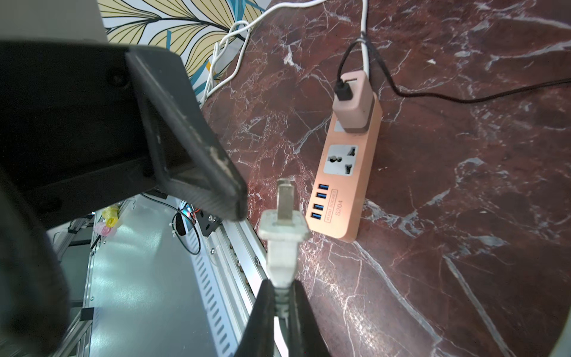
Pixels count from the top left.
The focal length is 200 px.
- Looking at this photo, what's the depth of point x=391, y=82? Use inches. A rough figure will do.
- Around 10 in.
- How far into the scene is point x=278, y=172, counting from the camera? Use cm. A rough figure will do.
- Somewhere near 32 cm.
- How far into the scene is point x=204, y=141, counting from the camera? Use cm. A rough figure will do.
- Point x=204, y=141 sits about 7 cm away.
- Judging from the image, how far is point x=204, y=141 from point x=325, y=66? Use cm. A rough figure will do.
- I get 32 cm.
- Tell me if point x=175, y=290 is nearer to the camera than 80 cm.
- yes
